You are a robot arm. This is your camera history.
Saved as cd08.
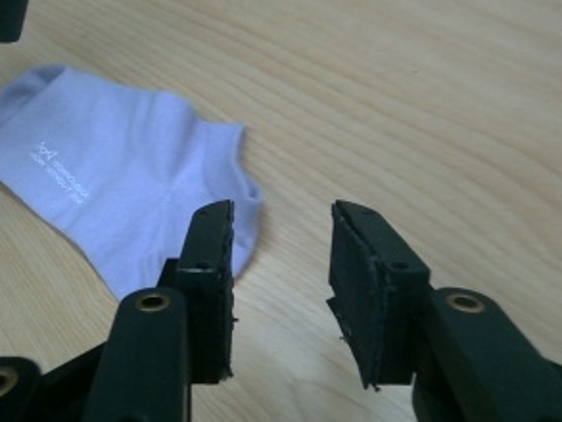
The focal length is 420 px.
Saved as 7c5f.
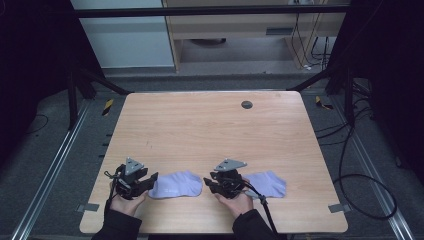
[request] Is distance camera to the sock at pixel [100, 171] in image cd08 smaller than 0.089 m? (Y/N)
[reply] N.
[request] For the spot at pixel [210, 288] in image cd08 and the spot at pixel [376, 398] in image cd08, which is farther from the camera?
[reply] The spot at pixel [376, 398] in image cd08.
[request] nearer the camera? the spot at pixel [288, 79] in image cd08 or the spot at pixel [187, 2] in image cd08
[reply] The spot at pixel [288, 79] in image cd08.
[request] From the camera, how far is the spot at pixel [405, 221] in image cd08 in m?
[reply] ~0.165 m.
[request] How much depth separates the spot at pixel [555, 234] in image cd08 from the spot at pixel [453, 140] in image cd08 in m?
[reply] ~0.028 m.
